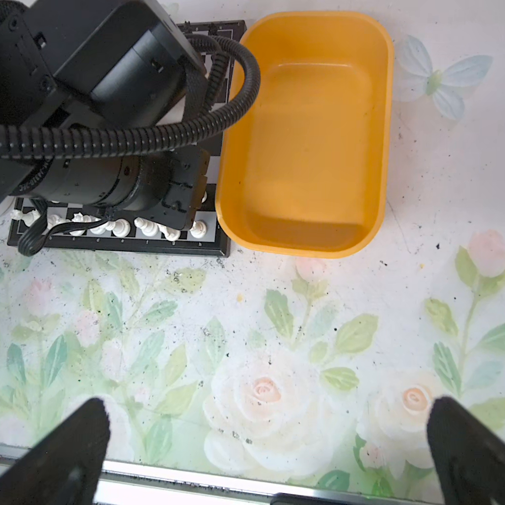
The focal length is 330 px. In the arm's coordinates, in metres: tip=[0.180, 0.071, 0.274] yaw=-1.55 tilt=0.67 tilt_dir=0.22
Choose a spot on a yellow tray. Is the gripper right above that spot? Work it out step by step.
Yellow tray: at (305, 152)
Spot straight below the gripper: (303, 326)
Gap right in the image: about 0.007 m
Gap up in the image: about 0.186 m
Image right, in the arm's axes = (cos(yaw), sin(yaw)) = (cos(-1.55), sin(-1.55)) = (0.021, -1.000)
Image up, in the arm's axes = (-sin(yaw), cos(yaw)) = (1.000, 0.021)
Move = gap right * image right + gap up * image up = 0.007 * (0.021, -1.000) + 0.186 * (1.000, 0.021) = (0.186, -0.003) m
New position = tip + move = (0.180, 0.071) + (0.186, -0.003) = (0.366, 0.068) m
Distance to move = sqrt(0.186^2 + (-0.003)^2) = 0.186 m
Lined up (within 0.02 m)? 0.186 >= 0.02, so no
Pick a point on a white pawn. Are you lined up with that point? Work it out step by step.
White pawn: at (122, 227)
Spot straight below the gripper: (303, 326)
Gap right in the image: about -0.204 m
Gap up in the image: about 0.103 m
Image right, in the arm's axes = (cos(yaw), sin(yaw)) = (cos(-1.55), sin(-1.55)) = (0.021, -1.000)
Image up, in the arm's axes = (-sin(yaw), cos(yaw)) = (1.000, 0.021)
Move = gap right * image right + gap up * image up = -0.204 * (0.021, -1.000) + 0.103 * (1.000, 0.021) = (0.099, 0.206) m
New position = tip + move = (0.180, 0.071) + (0.099, 0.206) = (0.279, 0.277) m
Distance to move = sqrt(0.099^2 + 0.206^2) = 0.229 m
Lined up (within 0.02 m)? 0.229 >= 0.02, so no
